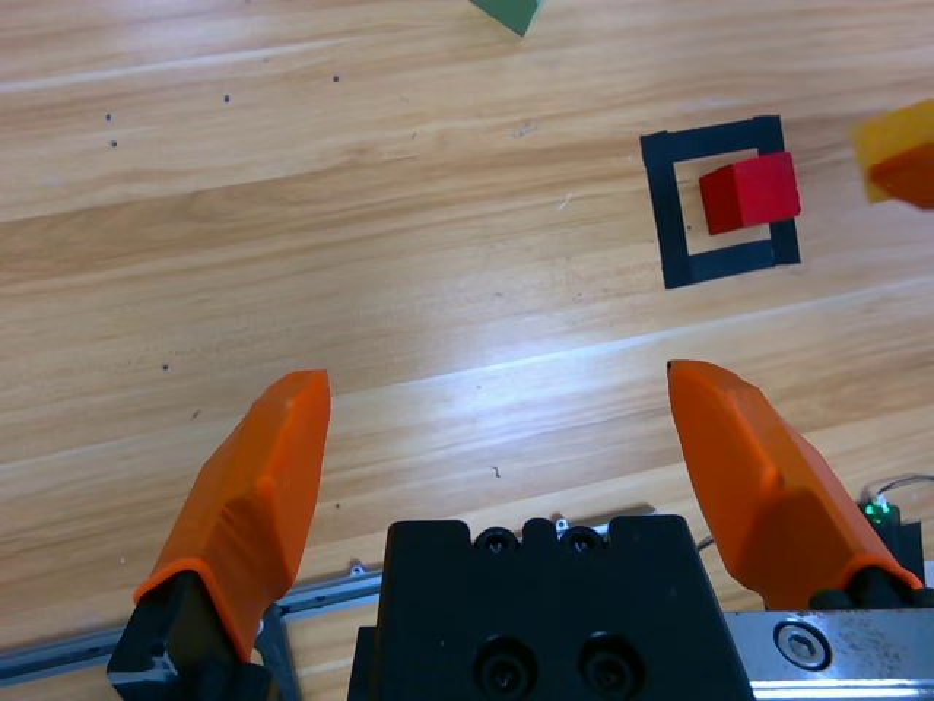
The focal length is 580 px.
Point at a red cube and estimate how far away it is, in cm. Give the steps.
Location: (750, 193)
Opposite edges: (743, 161), (756, 224)
Size in the image = sqrt((756 - 743)^2 + (224 - 161)^2) = 64 px
True size ≈ 3.9 cm
Depth = focal length * true size / size in the image = 580 * 3.9 / 64 = 35.3 cm
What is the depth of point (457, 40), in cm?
36.0
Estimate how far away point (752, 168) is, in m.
0.347
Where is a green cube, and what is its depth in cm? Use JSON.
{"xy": [517, 22], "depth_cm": 35.7}
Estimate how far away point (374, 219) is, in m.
0.360
